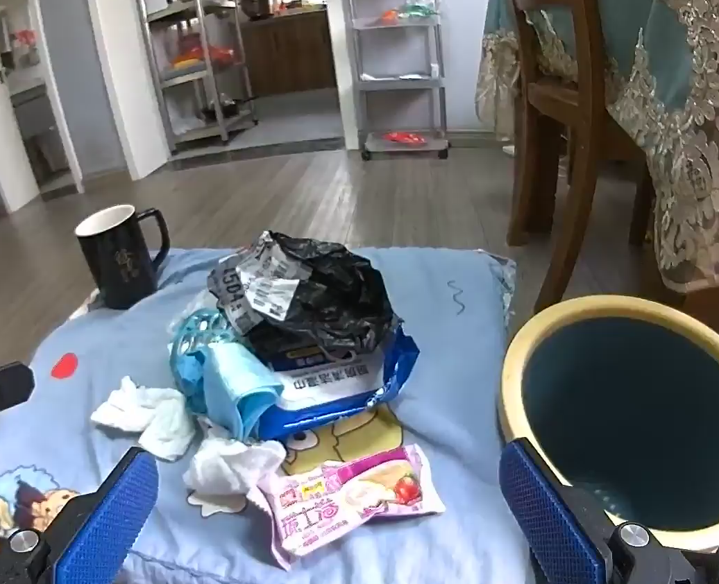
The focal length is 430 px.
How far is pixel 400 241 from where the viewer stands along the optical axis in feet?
3.491

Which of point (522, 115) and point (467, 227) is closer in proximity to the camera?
point (522, 115)

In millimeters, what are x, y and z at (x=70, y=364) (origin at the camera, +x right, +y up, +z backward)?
(-321, -75, -392)

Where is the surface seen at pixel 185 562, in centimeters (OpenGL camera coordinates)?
(-10.8, -17.0, -21.4)

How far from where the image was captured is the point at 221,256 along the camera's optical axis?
0.535m

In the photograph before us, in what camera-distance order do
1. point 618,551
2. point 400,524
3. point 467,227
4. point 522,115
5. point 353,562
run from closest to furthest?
point 618,551 < point 353,562 < point 400,524 < point 522,115 < point 467,227

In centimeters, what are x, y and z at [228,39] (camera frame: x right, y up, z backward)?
(-89.3, 183.4, -258.3)

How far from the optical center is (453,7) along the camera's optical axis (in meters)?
1.422

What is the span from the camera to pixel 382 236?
1.090 meters

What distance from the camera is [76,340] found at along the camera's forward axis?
42.6cm

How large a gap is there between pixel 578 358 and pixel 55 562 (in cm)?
42.8

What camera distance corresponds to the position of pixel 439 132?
1661 mm

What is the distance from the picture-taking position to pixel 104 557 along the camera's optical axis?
0.069 meters

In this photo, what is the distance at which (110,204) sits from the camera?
1740 mm

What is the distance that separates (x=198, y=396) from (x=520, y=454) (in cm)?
27.5

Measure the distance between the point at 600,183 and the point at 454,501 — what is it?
4.798ft

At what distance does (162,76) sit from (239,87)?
63.6 cm

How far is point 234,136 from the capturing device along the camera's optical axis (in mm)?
2453

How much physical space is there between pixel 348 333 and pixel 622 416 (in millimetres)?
335

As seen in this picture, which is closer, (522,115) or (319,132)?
(522,115)

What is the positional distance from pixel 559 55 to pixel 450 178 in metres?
0.794

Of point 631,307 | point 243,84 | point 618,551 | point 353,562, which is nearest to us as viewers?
point 618,551

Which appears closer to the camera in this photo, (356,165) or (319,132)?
(356,165)
